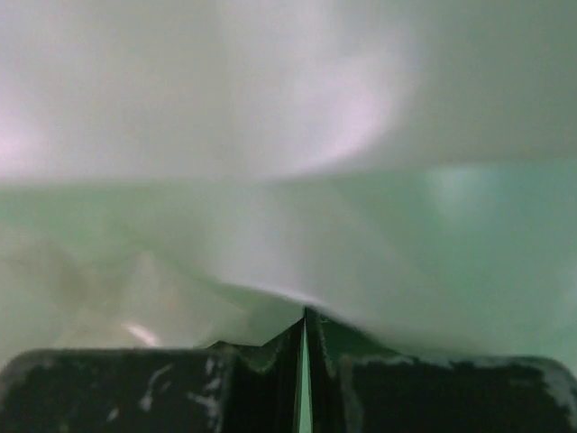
Is the gap between the camera and the surface at (390, 336) smaller than 6 centimeters? Format: JSON
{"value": false}
What's the camera's distance to the surface at (524, 172)? (in centimetres) Format: JSON
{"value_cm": 14.6}
How far is the surface at (304, 87) from where the picture was taken? (in centimetres) Format: JSON
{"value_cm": 15.6}
Estimate the real-world distance between the surface at (253, 203) and the surface at (304, 87). (in centimetres) Format: JSON
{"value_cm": 5.1}
Give the depth of the surface at (47, 323) relative to the camera. (in centimetres) Format: JSON
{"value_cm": 16.5}
